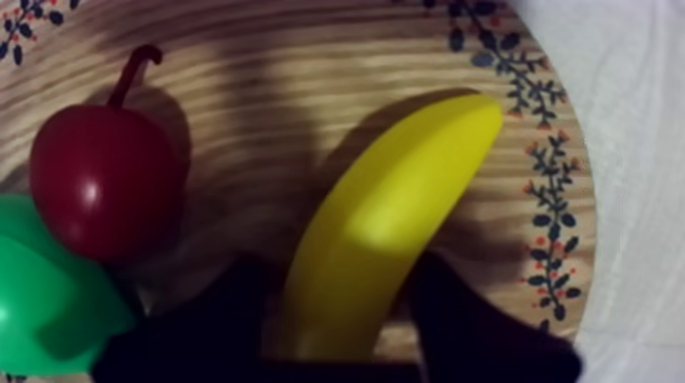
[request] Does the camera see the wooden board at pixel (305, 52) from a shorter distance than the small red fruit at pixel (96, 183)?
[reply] no
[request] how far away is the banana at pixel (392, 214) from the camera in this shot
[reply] About 98 millimeters from the camera.
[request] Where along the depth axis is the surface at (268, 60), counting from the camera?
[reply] Approximately 115 millimeters.
